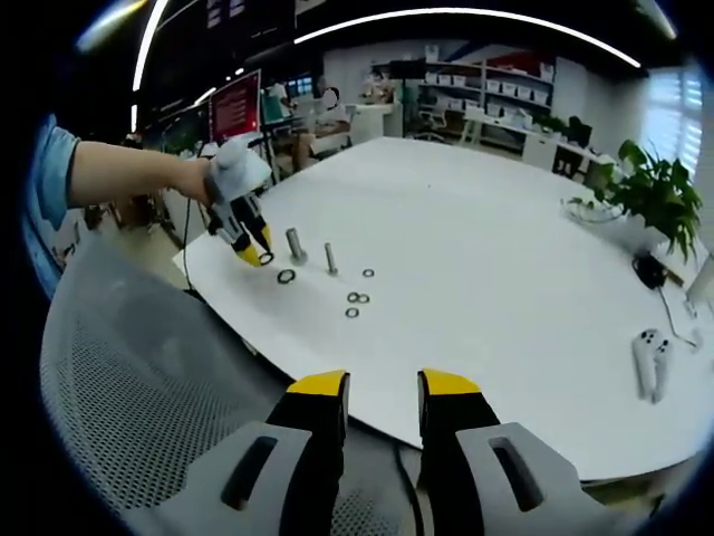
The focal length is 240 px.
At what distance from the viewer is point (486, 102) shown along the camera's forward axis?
3.707 meters

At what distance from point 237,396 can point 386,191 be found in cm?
59.0

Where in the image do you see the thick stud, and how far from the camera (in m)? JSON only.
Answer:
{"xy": [296, 243], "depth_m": 0.404}

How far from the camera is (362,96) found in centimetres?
460.7

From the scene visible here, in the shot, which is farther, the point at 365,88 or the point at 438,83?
the point at 365,88

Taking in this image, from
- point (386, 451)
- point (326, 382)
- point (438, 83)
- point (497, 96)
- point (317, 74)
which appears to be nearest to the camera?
point (326, 382)

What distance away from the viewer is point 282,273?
0.408m

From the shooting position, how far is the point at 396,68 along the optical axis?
9.748ft

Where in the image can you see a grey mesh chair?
(146,369)

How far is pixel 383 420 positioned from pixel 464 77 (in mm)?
5830

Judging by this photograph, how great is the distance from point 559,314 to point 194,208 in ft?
7.764

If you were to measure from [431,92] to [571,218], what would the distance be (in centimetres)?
543.0

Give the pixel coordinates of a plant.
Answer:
(653, 195)

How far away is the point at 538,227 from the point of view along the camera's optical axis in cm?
49.1

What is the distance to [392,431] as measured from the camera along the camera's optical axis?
0.691 feet

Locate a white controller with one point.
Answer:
(649, 364)

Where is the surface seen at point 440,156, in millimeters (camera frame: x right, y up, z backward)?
(277, 466, -891)

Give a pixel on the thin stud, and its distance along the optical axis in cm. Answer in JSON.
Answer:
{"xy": [330, 258], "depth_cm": 38.0}

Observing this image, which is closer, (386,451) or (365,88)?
(386,451)

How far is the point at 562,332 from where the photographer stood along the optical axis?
276 mm

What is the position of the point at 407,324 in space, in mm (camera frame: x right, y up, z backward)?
(46, -79, -318)

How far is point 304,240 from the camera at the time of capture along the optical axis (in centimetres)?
47.8
